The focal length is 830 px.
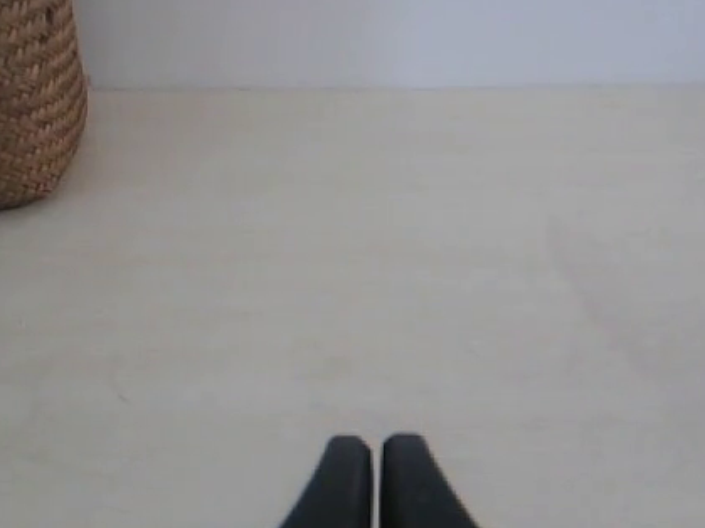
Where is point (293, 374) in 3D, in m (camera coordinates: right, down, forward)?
(-0.027, 0.052, 0.389)

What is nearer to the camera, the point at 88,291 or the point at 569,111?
the point at 88,291

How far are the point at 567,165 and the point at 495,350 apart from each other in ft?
0.65

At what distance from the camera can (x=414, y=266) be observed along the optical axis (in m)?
0.46

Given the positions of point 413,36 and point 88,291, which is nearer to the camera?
point 88,291

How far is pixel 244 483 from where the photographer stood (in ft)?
1.10

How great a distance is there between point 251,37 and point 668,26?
1.031 ft

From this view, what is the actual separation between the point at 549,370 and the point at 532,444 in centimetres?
4.9

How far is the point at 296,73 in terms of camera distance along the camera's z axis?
0.65m

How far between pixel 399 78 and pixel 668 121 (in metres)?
0.20

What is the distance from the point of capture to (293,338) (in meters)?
0.41

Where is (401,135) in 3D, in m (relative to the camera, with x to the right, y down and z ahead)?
(0.035, -0.091, 0.588)

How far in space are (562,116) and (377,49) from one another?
5.89 inches

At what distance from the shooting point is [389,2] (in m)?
0.61

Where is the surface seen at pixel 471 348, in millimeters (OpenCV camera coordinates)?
(58, 41, 400)

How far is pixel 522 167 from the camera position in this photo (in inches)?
21.58

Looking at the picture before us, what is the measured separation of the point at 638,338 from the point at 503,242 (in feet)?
0.33

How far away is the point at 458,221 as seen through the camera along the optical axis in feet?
1.62

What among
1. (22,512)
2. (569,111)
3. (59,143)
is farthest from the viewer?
(569,111)

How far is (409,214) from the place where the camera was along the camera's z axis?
50.2cm

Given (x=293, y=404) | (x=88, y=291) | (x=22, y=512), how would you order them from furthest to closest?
1. (x=88, y=291)
2. (x=293, y=404)
3. (x=22, y=512)

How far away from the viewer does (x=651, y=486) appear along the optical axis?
33.0 cm

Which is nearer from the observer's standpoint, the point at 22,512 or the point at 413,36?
the point at 22,512
